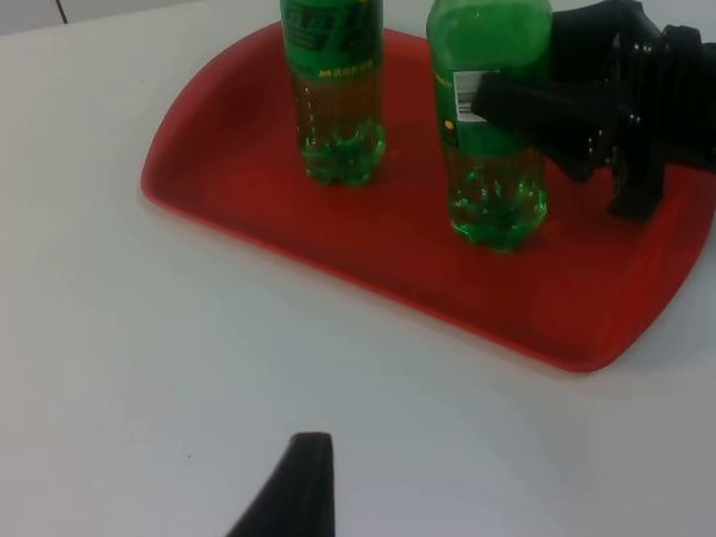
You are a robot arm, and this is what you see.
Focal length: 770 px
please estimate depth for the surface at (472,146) 44.8 centimetres
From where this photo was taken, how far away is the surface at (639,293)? 47.4 centimetres
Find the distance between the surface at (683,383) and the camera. 44.7 centimetres
